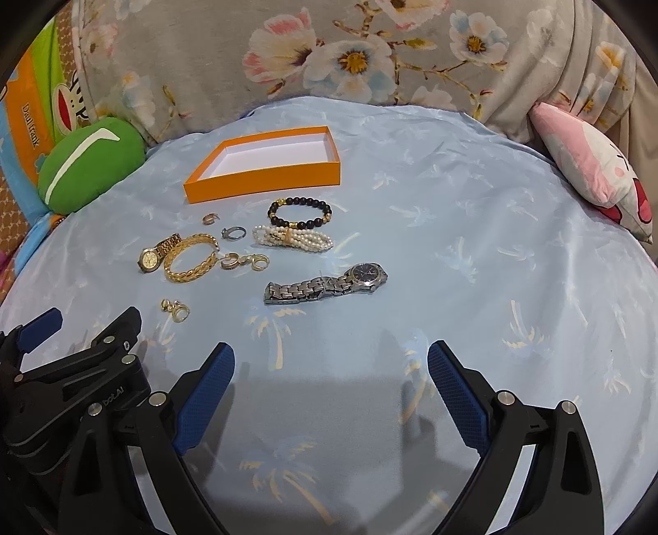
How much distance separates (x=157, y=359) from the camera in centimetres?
14.1

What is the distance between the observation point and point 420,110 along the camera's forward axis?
0.52m

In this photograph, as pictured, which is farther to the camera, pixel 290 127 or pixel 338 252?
pixel 290 127

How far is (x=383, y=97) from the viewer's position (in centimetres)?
51.5

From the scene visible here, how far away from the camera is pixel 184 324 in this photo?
164 mm

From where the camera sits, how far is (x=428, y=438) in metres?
0.11

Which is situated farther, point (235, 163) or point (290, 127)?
point (290, 127)

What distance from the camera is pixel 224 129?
0.52 m

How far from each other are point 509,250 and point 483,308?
0.09m

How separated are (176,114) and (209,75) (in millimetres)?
146

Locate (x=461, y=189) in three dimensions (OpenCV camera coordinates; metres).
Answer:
(0.178, -0.119, 0.301)

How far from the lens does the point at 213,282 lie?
193 mm

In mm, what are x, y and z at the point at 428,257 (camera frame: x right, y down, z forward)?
(82, -16, 203)

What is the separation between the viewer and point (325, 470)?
0.322 ft

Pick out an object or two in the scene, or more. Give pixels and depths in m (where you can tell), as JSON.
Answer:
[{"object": "silver watch", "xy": [329, 284], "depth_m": 0.180}, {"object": "pearl bracelet", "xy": [292, 237]}, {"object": "grey floral fabric", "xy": [369, 53]}, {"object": "black bead bracelet", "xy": [300, 212]}, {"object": "pink cushion", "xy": [596, 173]}]

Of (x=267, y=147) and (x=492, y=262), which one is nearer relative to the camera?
(x=492, y=262)

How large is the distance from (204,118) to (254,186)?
1.484ft

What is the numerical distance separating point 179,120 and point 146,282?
58.3 centimetres
